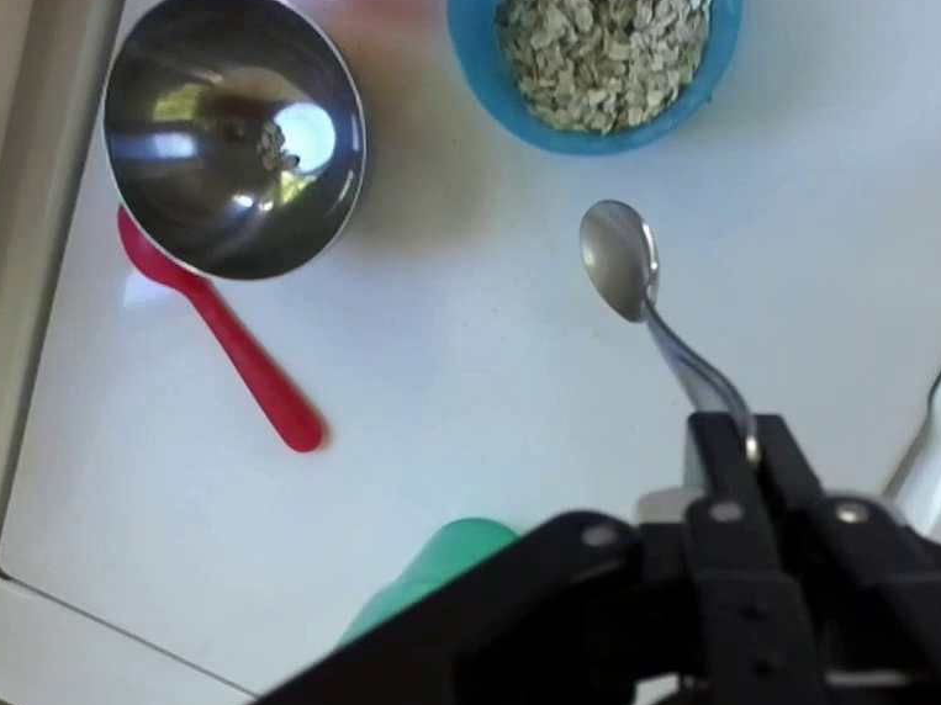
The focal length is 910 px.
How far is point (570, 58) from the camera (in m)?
0.389
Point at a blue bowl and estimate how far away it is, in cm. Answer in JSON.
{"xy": [469, 49], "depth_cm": 38.4}
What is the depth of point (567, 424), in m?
0.458
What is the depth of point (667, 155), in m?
0.421
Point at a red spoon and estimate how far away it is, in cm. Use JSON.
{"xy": [252, 364], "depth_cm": 46.6}
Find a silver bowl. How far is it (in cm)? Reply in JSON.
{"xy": [172, 210], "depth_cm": 40.0}
